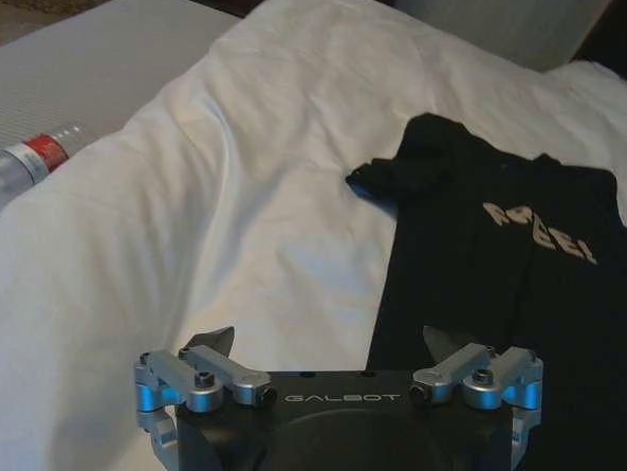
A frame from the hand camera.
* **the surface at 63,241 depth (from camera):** 28 cm.
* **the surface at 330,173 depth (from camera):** 49 cm.
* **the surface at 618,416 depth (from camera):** 33 cm.
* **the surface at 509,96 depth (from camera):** 102 cm.
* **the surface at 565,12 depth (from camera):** 316 cm.
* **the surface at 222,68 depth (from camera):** 63 cm.
